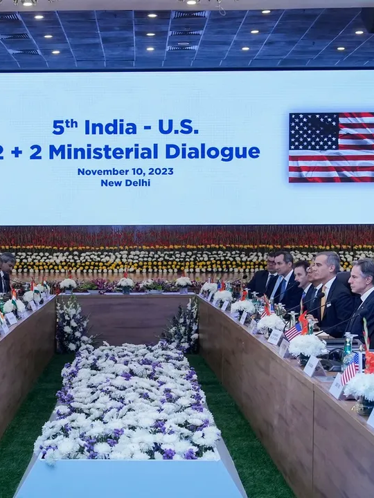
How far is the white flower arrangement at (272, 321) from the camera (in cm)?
511.3
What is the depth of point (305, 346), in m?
3.984
